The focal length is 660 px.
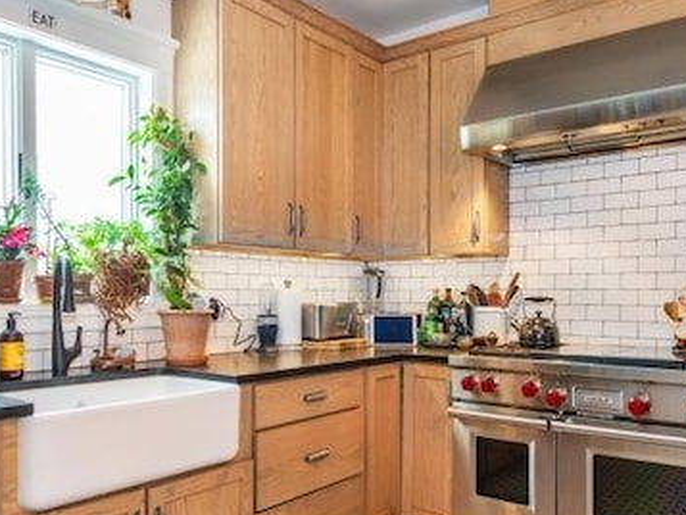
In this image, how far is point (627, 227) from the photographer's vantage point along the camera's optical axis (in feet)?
10.6

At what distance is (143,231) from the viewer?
2.71 meters

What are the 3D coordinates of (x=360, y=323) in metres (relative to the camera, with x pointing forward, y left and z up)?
(3.68, -0.09, -0.37)

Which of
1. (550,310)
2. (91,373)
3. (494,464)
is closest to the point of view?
(91,373)

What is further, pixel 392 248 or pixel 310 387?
pixel 392 248

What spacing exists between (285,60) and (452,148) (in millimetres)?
964

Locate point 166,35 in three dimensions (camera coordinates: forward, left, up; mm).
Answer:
(2927, 779, 968)

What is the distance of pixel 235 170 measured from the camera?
9.36 ft

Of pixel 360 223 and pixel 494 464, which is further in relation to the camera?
pixel 360 223

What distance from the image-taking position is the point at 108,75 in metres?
2.83

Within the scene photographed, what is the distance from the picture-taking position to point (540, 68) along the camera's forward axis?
10.1ft

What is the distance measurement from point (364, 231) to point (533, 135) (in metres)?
1.03

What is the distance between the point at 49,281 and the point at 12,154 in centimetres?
50

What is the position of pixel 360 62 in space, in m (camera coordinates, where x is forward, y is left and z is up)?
(3.58, -0.09, 1.03)

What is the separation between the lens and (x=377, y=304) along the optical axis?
13.1 ft

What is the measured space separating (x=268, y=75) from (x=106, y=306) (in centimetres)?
127

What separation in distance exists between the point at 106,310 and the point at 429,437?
1.53m

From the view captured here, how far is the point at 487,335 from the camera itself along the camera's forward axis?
335 centimetres

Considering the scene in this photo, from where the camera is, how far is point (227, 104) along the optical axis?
2.84 meters

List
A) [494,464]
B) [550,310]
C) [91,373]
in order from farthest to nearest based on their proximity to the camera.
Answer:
[550,310] → [494,464] → [91,373]

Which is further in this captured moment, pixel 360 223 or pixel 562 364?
pixel 360 223

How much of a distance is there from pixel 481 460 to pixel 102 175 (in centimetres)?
203

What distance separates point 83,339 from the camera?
2.52 metres
